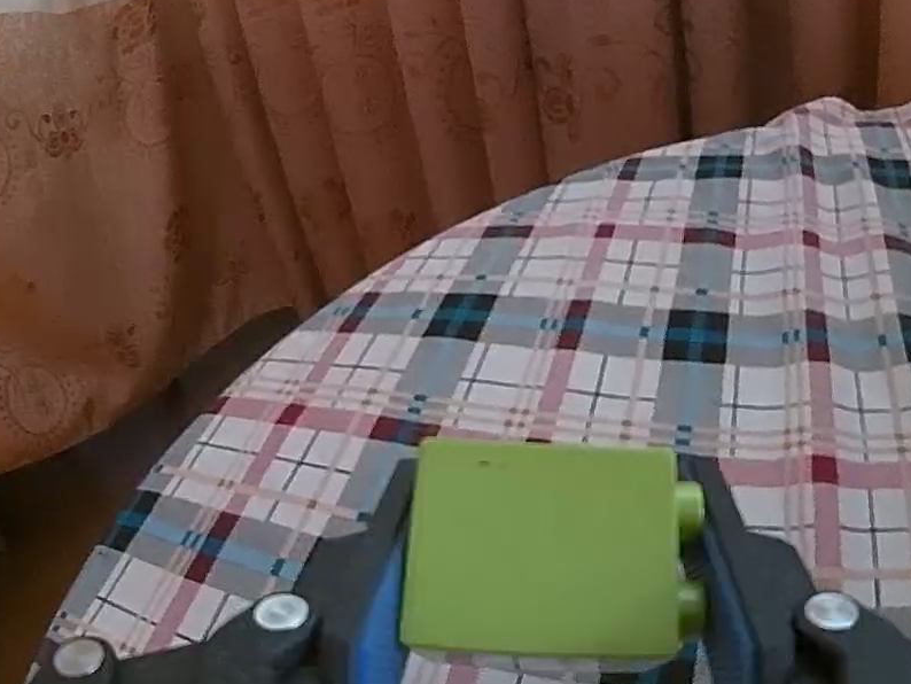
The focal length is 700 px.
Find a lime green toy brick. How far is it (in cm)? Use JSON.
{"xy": [539, 550], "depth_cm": 9.3}
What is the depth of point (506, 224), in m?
0.294
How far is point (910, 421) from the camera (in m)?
0.188
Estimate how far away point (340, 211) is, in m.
0.963
